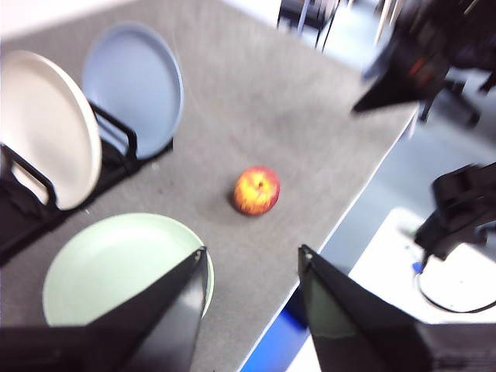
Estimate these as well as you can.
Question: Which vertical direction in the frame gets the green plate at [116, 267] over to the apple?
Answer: up

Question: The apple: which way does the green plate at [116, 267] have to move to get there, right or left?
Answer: right

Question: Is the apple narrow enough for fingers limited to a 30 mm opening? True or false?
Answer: false

